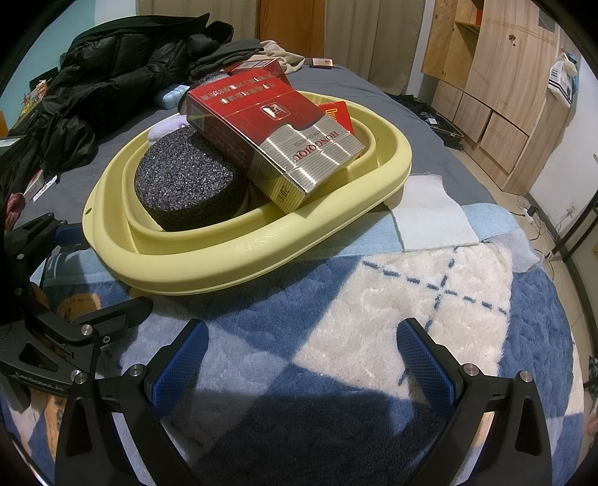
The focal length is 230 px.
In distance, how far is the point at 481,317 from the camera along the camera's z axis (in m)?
0.116

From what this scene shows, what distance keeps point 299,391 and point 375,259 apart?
3.71 inches

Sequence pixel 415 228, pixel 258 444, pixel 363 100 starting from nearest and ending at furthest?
pixel 258 444 → pixel 415 228 → pixel 363 100

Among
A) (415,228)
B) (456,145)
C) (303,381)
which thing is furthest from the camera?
(456,145)

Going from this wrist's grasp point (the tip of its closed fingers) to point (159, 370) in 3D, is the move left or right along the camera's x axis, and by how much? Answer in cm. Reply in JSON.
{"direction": "left", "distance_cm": 5.5}

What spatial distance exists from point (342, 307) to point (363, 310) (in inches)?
0.51

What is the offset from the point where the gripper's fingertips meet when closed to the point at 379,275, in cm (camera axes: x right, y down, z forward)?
(4.9, -2.3, 1.3)

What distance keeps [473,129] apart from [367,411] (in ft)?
6.194

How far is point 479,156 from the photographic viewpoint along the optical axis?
1174 millimetres

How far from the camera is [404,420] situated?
8.8cm

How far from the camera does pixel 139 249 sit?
11.5 cm

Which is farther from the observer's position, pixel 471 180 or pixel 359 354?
pixel 471 180

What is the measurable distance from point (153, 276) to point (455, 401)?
0.419ft

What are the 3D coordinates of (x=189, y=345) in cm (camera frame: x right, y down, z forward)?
(-5.1, 4.1, 9.0)

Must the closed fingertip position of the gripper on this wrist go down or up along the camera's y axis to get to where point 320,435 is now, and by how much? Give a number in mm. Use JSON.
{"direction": "down", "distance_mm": 51}

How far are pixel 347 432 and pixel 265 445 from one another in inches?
1.60

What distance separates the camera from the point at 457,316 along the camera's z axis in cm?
12.1

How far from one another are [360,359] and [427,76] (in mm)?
2410

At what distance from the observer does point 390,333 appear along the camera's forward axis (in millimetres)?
119

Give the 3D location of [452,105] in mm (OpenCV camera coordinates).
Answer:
(1212, -1204, 1269)

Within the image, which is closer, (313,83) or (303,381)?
(303,381)

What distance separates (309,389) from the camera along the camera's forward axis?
0.104m

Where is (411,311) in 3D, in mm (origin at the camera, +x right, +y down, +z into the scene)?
(66, 34, 125)

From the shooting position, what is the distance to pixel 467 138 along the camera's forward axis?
124.2cm

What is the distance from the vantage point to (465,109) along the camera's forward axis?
3.780 ft

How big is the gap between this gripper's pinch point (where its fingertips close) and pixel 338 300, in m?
0.023

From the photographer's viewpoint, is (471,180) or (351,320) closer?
(351,320)
